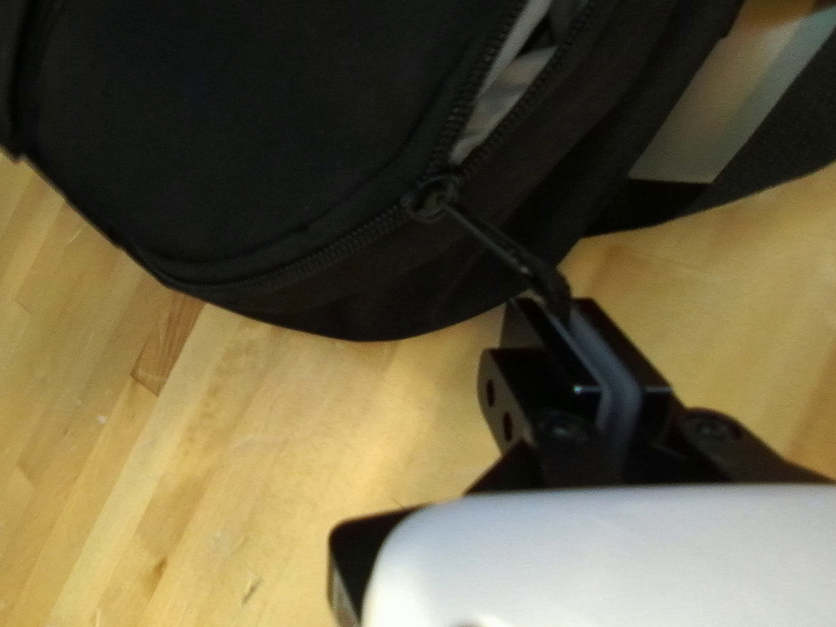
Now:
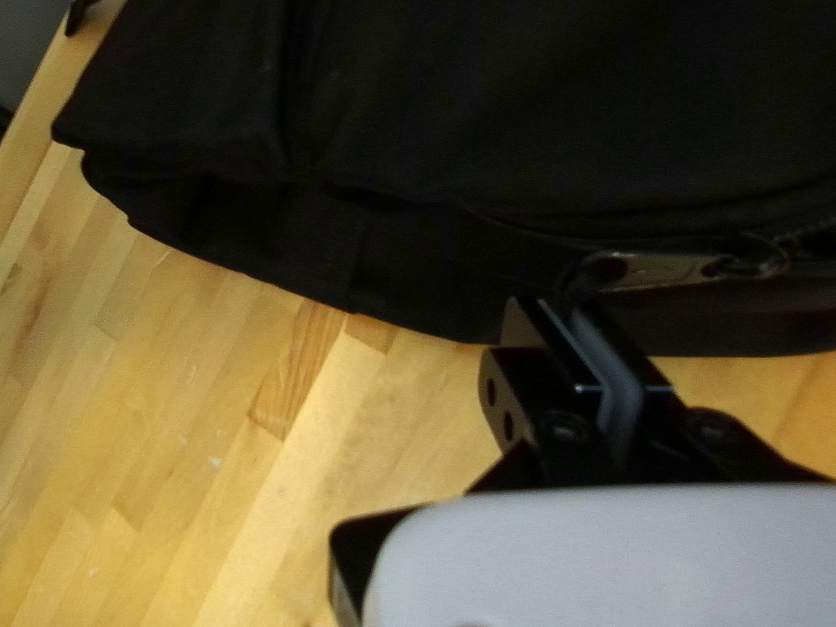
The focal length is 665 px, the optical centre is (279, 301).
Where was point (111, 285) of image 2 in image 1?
[31, 264]
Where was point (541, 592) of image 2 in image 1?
on the gripper
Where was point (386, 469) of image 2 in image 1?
[237, 415]
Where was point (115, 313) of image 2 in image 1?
[32, 289]
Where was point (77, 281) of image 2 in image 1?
[4, 262]
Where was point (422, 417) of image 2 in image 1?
[269, 365]
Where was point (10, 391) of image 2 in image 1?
out of view
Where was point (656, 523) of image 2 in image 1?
on the gripper
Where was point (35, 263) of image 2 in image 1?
out of view
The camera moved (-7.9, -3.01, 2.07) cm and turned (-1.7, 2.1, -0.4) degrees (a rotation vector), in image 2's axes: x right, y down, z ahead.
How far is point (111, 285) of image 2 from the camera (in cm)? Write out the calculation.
In image 1: (31, 264)
Lens distortion: small
Corrected for the turn = (31, 264) rotated by (1.7, -2.1, 0.4) degrees = (3, 242)
Disparity in x = 3 - 111 = -108 px
Pixels from centre = 3 - 279 = -276 px
Depth = (focal length · move right - pixels from centre · move ahead) / disparity = (665 · (-7.9) - (-276) · 2.07) / (-108) = (-5253.5 - (-571.32)) / (-108) = -4682.18 / (-108) = 43.4 cm
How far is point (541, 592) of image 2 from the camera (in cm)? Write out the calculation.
In image 1: it moves with the camera, so can't triangulate
Estimated depth ≈ 6.7 cm
